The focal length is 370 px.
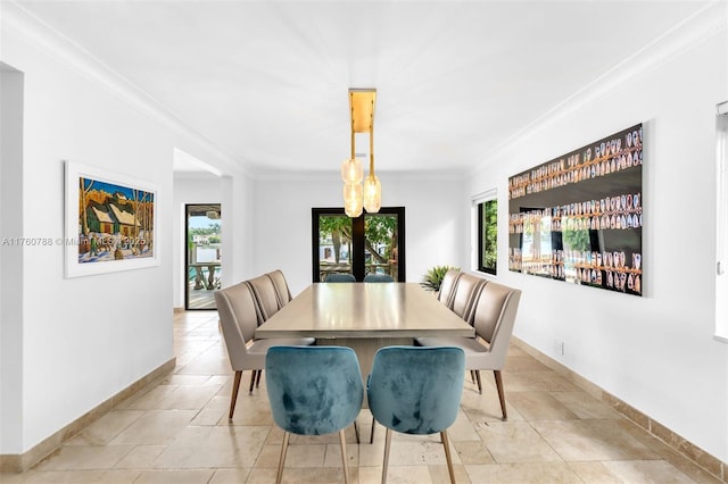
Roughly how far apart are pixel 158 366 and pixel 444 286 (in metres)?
2.83

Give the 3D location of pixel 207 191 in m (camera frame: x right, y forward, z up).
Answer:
(-2.68, 6.36, 0.87)

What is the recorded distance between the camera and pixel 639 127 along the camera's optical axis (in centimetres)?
241

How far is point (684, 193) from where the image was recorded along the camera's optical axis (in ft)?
6.94

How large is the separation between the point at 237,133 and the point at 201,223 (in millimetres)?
3050

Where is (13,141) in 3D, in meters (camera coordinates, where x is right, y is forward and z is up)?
(-1.89, 2.00, 0.54)

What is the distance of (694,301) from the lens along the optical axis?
2045mm

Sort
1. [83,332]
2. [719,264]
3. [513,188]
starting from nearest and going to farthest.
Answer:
[719,264] → [83,332] → [513,188]

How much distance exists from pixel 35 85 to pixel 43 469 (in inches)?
83.3

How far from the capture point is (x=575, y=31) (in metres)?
2.05

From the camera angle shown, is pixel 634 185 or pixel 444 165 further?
pixel 444 165

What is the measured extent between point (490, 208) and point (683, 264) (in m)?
3.61

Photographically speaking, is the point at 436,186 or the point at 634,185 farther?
the point at 436,186

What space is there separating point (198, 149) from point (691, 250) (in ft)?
14.2

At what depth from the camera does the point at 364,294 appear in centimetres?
320

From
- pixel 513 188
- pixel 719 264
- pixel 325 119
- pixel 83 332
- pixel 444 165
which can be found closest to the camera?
pixel 719 264

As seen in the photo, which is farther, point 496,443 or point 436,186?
point 436,186

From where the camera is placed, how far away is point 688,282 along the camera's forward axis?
6.82ft

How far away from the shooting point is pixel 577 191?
3039 millimetres

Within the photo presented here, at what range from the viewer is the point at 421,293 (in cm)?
326

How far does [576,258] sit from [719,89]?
4.82ft

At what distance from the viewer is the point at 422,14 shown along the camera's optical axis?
1.89 meters

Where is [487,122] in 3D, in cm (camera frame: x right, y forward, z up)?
(121, 362, 117)
